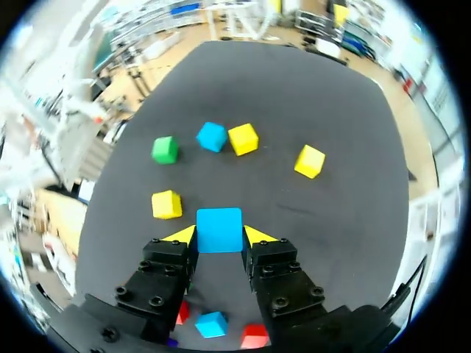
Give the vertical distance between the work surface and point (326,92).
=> Around 0.0 centimetres
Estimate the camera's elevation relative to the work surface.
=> Around 20.8 centimetres
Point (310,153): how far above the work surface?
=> Around 2.9 centimetres
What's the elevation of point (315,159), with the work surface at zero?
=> Around 2.9 centimetres
